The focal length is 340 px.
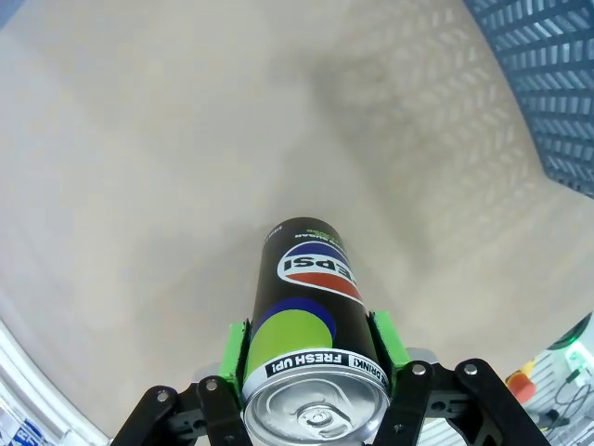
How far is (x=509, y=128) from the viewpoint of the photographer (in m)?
0.221

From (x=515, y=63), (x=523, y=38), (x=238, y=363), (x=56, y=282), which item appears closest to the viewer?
(x=238, y=363)

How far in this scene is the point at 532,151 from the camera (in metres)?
0.226

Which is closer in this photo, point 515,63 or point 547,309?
point 515,63

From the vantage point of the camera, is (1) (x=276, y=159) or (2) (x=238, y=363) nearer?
(2) (x=238, y=363)

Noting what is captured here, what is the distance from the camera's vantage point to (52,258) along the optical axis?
0.818 ft

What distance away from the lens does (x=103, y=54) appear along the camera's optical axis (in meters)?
0.202

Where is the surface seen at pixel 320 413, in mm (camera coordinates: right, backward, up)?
(8, -101, -62)

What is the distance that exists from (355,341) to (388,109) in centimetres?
16.9

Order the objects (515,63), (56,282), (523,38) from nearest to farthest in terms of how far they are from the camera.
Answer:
(523,38) < (515,63) < (56,282)

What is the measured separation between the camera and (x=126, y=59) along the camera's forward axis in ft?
0.670

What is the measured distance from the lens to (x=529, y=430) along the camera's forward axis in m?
0.064

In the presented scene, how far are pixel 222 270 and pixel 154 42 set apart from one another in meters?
0.179

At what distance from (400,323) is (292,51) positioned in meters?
0.228

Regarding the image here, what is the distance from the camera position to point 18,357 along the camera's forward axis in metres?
0.280

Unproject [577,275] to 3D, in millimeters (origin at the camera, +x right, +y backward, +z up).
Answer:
(290, -261, -48)

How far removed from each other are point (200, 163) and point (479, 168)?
0.208 m

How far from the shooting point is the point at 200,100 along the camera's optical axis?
216 mm

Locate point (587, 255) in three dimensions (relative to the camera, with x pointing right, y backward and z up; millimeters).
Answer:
(299, -255, -27)

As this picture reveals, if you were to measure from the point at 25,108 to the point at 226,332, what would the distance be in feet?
0.872

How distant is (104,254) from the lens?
24.8 centimetres

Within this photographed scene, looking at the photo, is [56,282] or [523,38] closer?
[523,38]

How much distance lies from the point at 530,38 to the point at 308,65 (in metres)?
0.150
